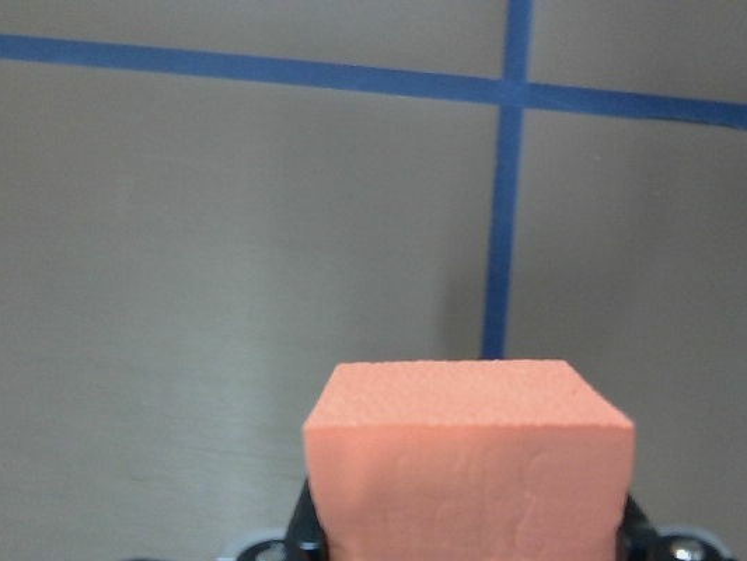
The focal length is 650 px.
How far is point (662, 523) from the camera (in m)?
0.268
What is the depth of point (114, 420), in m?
0.278
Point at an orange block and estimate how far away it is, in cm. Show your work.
Position in the image: (471, 480)
Opposite edges: (320, 516), (620, 516)
Apparent span = 620 − 320 = 300 px
True span ≈ 5.6 cm
Distance from the camera = focal length × true span ÷ apparent span = 650 × 5.6 ÷ 300 = 12.1 cm
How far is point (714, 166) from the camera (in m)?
0.254
